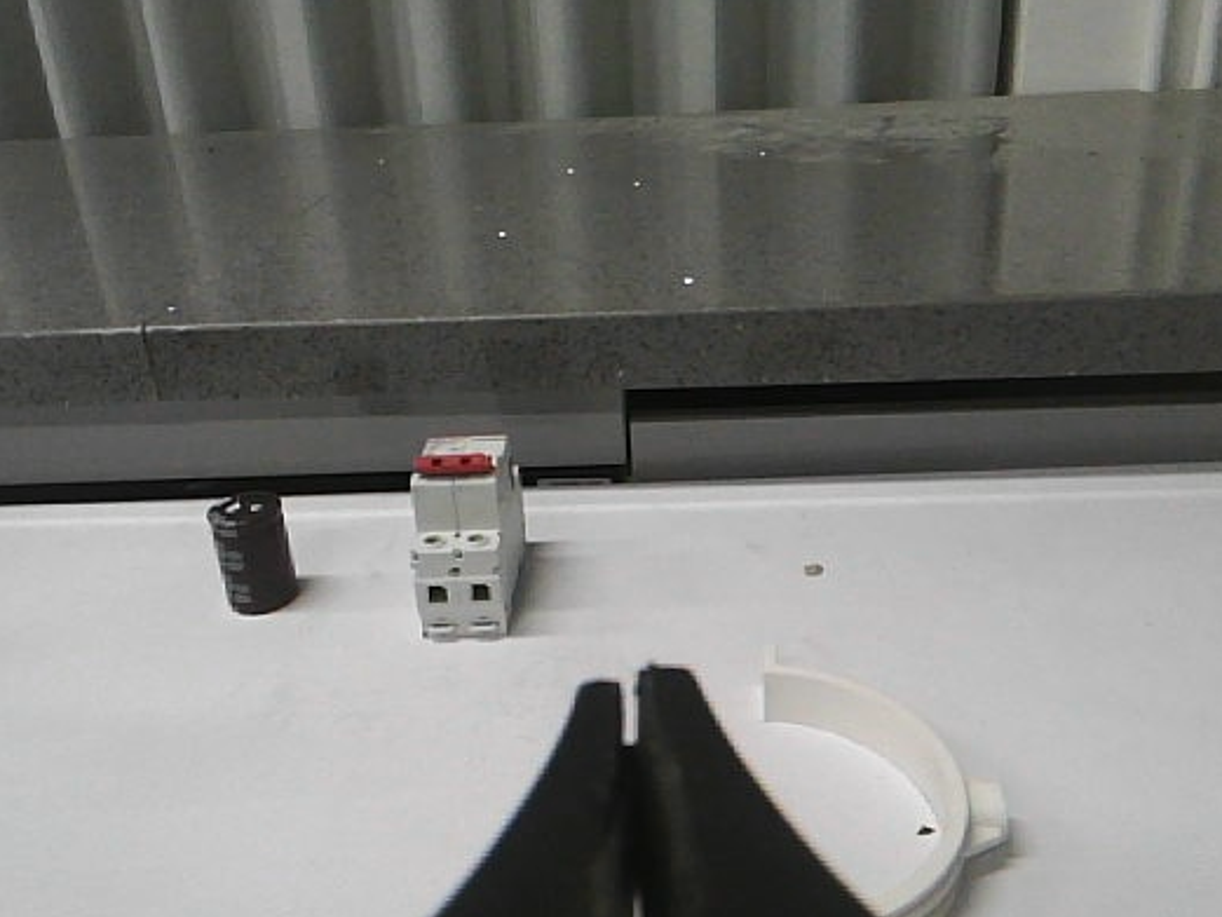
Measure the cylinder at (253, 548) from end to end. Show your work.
Actual size ≈ 5.3 cm
Edges: (239, 493), (269, 612)
Size in pixels = √((269 - 239)² + (612 - 493)²) = 123 px
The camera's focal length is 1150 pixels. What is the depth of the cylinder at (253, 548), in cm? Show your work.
Distance = focal length × actual size / size in pixels = 1150 × 5.3 / 123 = 49.6 cm
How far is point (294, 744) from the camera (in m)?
0.422
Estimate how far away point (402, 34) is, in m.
1.074
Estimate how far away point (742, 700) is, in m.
0.432
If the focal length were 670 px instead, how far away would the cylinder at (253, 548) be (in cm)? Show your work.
Distance = focal length × actual size / size in pixels = 670 × 5.3 / 123 = 28.9 cm
